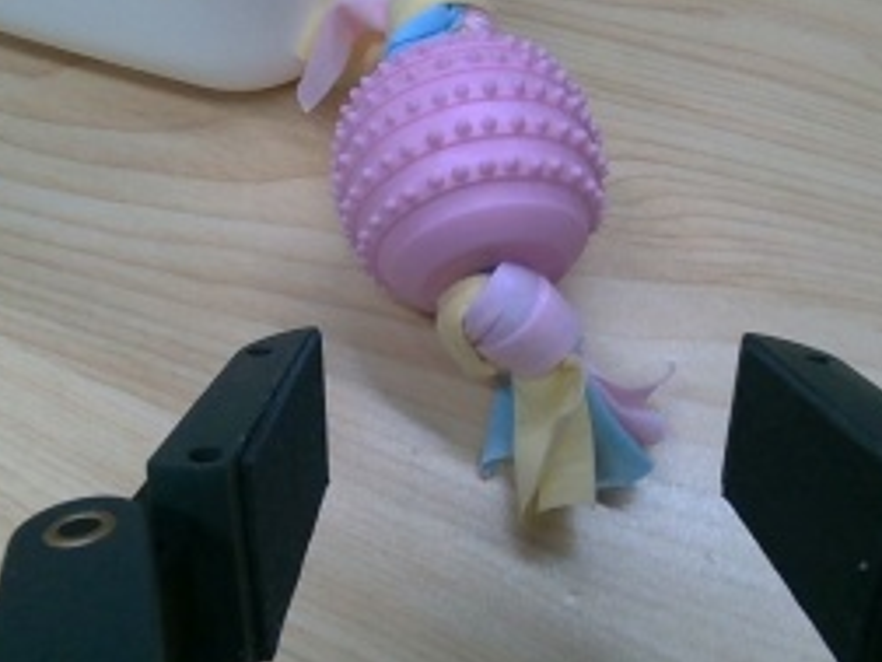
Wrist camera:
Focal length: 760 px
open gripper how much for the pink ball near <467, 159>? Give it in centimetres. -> 5
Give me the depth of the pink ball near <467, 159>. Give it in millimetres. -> 134
